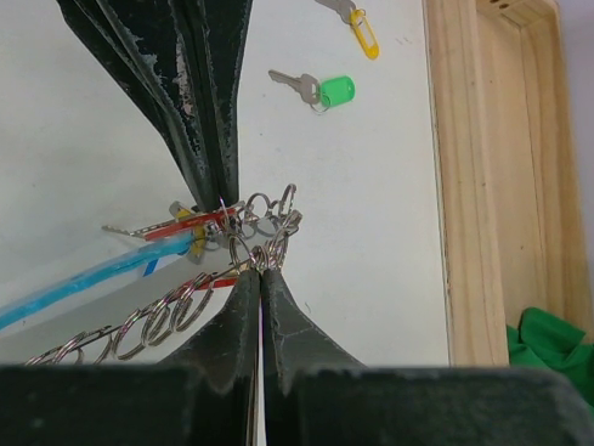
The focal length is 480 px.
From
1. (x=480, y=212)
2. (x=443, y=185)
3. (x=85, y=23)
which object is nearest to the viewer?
(x=85, y=23)

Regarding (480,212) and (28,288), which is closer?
(28,288)

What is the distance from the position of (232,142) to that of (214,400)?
0.334ft

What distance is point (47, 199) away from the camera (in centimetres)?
25.5

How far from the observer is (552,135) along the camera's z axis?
0.634 metres

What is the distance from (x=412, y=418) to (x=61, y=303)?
0.262 m

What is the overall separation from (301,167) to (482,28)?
37.4cm

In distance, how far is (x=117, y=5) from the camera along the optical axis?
3.77 inches

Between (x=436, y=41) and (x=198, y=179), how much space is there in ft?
1.489

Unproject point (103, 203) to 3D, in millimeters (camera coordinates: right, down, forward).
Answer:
(-115, -12, 275)

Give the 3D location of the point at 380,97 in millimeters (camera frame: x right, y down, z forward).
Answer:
(80, -120, 460)

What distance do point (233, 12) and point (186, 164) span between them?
46 mm

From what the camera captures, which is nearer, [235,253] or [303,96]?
[235,253]

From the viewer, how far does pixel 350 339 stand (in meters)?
0.394

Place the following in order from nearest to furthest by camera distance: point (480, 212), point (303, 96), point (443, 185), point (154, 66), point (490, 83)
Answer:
1. point (154, 66)
2. point (303, 96)
3. point (480, 212)
4. point (443, 185)
5. point (490, 83)

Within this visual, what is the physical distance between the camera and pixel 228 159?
13.8 cm

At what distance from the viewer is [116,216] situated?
0.279m

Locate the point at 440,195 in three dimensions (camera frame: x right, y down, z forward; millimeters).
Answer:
(147, -29, 498)

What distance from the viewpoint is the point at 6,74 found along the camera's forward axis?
0.249m

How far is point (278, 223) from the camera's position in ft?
0.591

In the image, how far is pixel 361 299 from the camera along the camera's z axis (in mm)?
409

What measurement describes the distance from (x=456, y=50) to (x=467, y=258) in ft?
0.697

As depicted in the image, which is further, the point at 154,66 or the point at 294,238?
the point at 294,238
